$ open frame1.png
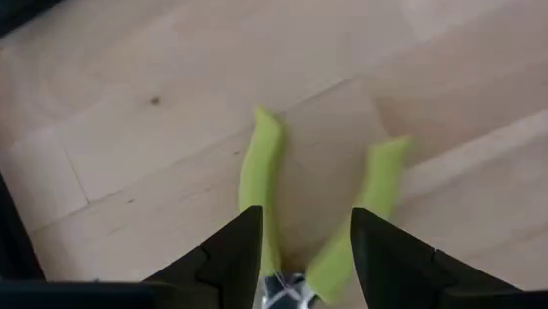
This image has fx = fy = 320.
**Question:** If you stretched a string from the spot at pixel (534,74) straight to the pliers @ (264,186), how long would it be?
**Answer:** around 4.9 inches

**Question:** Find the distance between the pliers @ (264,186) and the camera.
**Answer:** around 5.6 inches

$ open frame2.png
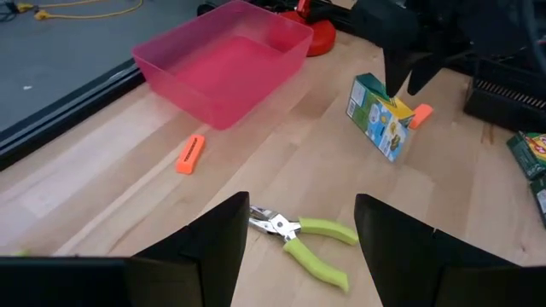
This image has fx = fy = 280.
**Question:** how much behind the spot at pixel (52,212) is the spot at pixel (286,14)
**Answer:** around 10.6 inches

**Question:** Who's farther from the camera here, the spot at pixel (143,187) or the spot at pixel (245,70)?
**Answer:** the spot at pixel (245,70)

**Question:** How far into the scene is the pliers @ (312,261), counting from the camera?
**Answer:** around 11.1 inches

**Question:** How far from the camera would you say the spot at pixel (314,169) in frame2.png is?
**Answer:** around 14.9 inches

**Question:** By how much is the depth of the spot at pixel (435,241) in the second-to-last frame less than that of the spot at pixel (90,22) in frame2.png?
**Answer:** 84.8 inches

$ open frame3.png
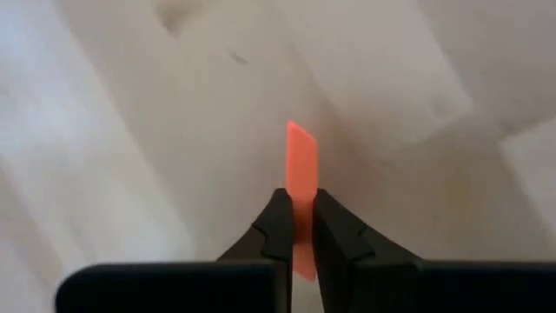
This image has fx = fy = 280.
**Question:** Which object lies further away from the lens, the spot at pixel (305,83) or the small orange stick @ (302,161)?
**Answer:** the spot at pixel (305,83)

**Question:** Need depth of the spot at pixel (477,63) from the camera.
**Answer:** around 4.2 inches

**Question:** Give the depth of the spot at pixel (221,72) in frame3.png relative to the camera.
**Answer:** around 5.2 inches

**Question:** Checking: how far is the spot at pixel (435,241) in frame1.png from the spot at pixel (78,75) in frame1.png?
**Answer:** around 7.5 inches

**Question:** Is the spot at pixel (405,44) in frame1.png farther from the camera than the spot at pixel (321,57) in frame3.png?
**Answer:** yes

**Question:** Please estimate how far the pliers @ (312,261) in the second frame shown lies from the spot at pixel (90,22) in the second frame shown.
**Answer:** around 111.9 inches

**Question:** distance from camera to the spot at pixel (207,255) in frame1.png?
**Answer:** around 2.7 inches

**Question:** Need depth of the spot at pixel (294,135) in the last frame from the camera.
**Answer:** around 4.1 inches

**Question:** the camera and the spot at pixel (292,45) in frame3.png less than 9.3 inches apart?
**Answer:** yes

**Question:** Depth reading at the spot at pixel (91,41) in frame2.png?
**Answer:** around 83.6 inches

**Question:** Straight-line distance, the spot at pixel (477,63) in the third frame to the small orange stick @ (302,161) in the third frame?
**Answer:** around 3.1 inches

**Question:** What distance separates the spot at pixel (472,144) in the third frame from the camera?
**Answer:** around 4.4 inches

